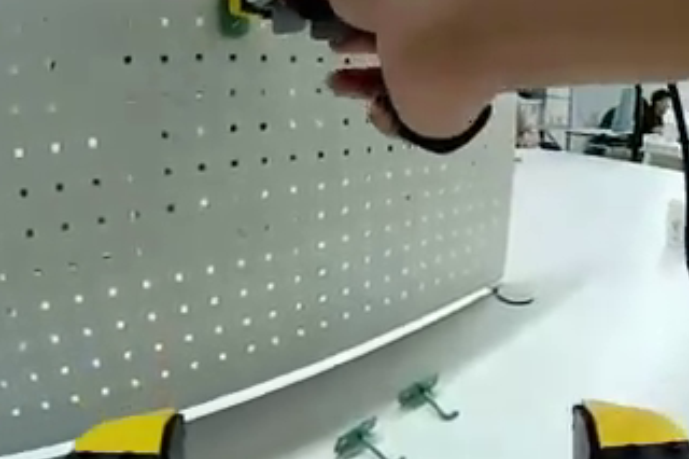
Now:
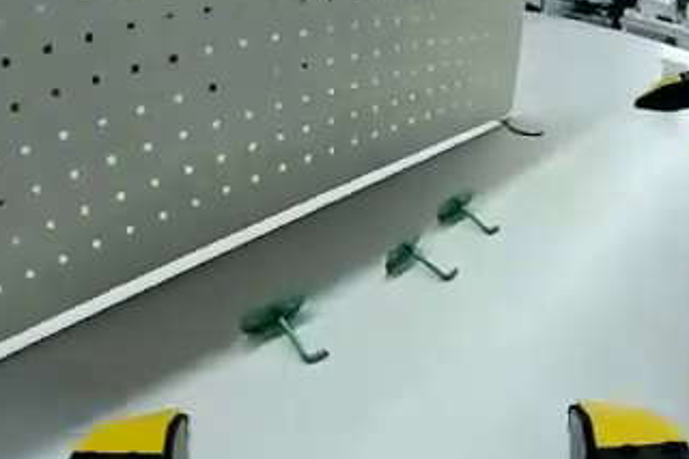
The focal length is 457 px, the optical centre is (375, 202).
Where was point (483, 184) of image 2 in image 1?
[452, 364]
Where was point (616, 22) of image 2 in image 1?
[637, 153]
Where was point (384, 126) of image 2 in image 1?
[356, 307]
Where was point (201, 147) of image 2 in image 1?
[168, 329]
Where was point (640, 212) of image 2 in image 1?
[618, 385]
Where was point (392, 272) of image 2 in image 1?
[342, 457]
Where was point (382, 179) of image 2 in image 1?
[354, 357]
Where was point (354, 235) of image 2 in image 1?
[314, 415]
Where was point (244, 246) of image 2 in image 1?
[211, 415]
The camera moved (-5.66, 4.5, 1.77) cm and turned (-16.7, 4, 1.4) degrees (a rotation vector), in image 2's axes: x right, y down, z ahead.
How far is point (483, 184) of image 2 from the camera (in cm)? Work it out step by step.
Match in image 1: (452, 364)
Lens distortion: too large to triangulate
Depth ≈ 44.5 cm
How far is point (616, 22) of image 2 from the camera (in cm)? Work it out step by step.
Match in image 1: (637, 153)
Lens distortion: too large to triangulate
Depth ≈ 201.1 cm
